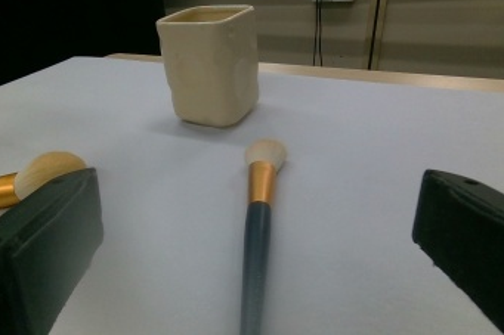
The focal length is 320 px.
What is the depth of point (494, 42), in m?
1.19
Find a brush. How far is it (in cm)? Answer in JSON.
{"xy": [0, 192], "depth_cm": 26.0}
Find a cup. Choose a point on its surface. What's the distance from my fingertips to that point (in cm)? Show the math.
Where the fingertips would meet: at (252, 176), depth ≈ 11.2 cm
Cup: at (209, 45), depth ≈ 29.0 cm
Forward = object depth − fingertip depth = 29.0 − 11.2 = 17.8 cm
Right of the fingertips ≈ -2.5 cm
Down from the fingertips ≈ -10.8 cm
Straight-line distance = √(forward² + right² + down²) = √(17.8² + (-2.5)² + (-10.8)²) = 21.0 cm
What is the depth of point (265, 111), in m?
0.37
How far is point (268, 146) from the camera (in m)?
0.27
